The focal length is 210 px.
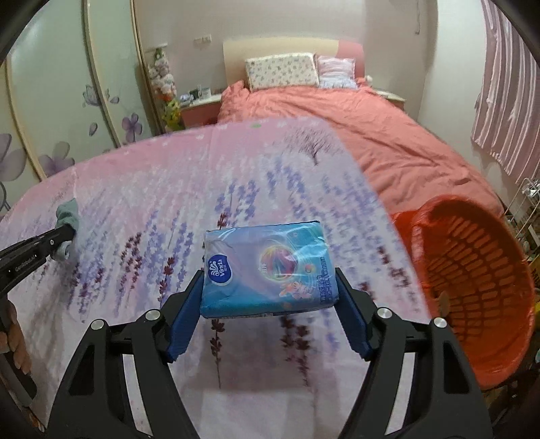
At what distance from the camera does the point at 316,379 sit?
0.102m

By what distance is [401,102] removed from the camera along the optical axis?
65.23 inches

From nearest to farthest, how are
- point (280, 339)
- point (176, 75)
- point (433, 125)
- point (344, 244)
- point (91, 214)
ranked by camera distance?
1. point (280, 339)
2. point (344, 244)
3. point (91, 214)
4. point (176, 75)
5. point (433, 125)

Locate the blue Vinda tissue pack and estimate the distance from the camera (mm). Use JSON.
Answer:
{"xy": [266, 266], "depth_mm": 102}

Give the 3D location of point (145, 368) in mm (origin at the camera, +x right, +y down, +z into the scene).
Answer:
(-39, 46, 44)

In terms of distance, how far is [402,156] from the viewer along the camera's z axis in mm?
751

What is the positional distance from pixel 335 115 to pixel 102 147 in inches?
63.08

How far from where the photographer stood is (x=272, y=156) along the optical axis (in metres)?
0.281

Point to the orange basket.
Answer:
(472,283)

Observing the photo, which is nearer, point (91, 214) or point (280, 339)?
point (280, 339)

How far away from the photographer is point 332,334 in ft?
0.400

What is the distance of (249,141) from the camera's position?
32.1 centimetres

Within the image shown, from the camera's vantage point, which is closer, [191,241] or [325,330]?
[325,330]

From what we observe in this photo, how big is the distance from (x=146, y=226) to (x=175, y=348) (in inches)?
6.97

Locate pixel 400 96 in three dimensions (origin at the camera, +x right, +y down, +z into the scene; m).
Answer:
(1.633, -1.549, 1.883)

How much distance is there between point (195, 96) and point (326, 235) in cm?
206.6

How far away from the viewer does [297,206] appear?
0.209m

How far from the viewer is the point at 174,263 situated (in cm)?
16.9

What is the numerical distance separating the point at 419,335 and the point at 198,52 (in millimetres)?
2303
